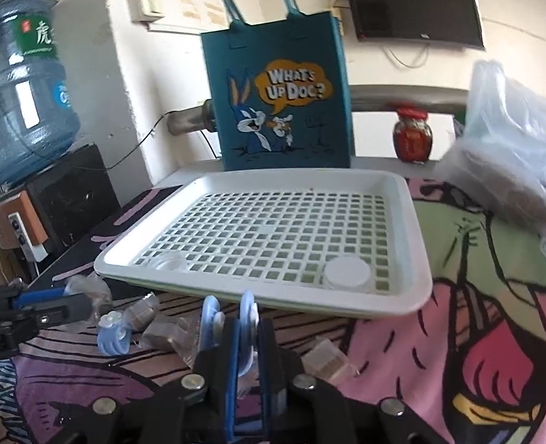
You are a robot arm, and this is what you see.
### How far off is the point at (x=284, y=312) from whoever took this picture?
It's roughly 9 inches from the lens.

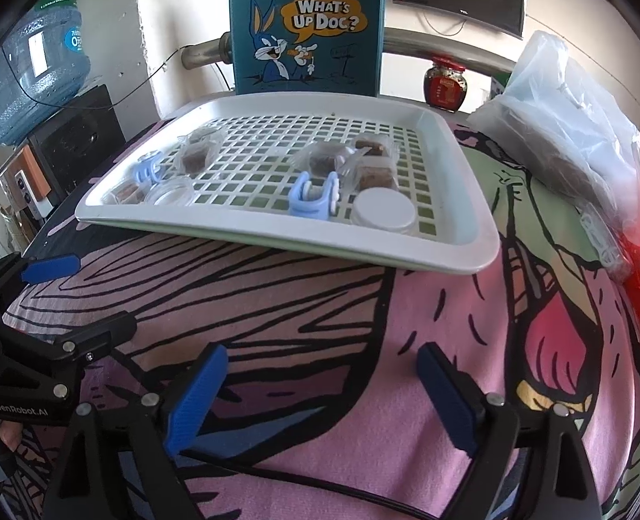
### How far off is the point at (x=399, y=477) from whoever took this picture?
It's roughly 3 inches from the lens.

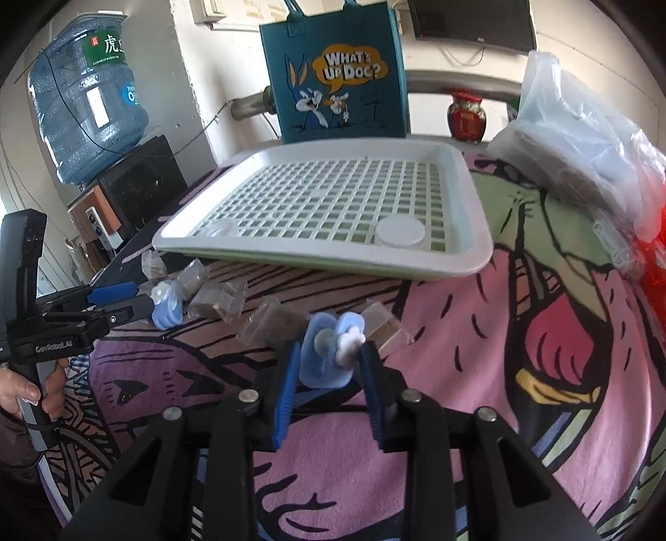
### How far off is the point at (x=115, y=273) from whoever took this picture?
It's roughly 10 inches from the lens.

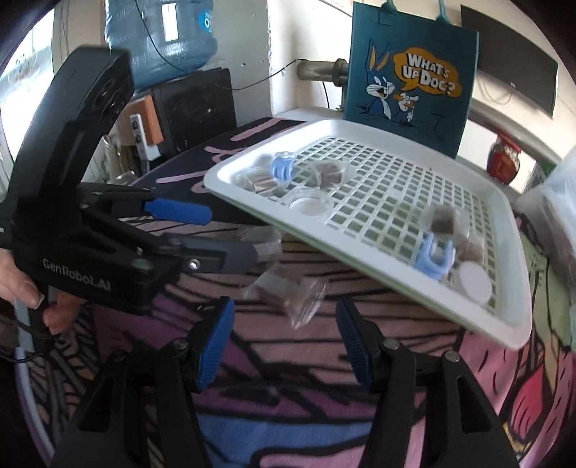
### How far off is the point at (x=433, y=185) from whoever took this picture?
It's roughly 9 inches from the lens.

